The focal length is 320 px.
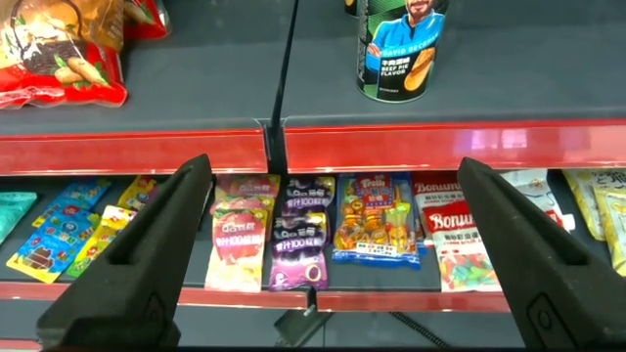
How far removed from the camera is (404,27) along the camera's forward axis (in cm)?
21.9

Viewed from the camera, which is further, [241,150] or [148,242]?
[241,150]

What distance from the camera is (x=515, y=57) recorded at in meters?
0.31

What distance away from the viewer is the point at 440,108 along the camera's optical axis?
26.6 centimetres

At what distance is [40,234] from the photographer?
0.66 meters

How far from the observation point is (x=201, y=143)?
28.2 centimetres

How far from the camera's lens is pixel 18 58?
0.30 meters

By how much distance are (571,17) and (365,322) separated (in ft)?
2.75

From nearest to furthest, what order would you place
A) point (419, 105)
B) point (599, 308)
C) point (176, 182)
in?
point (599, 308) < point (176, 182) < point (419, 105)

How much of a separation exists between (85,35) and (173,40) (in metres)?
0.10

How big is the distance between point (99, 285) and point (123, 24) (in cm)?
44.0

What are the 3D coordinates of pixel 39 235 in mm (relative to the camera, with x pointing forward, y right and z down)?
(658, -566, 111)

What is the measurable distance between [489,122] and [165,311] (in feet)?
0.88

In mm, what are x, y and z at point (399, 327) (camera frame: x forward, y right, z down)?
(914, 253, 418)

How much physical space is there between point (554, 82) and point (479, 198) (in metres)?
0.25

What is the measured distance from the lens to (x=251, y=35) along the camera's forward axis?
37.3cm

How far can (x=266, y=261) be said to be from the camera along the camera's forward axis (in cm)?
62.4

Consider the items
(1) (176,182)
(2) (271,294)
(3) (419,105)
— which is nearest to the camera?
(1) (176,182)

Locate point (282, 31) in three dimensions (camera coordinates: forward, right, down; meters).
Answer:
(0.369, -0.034, -0.175)

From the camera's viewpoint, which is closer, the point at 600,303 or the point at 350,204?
the point at 600,303

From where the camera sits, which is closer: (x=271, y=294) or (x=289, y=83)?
(x=289, y=83)

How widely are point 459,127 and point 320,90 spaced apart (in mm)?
123

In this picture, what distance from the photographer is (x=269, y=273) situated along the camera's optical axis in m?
0.61
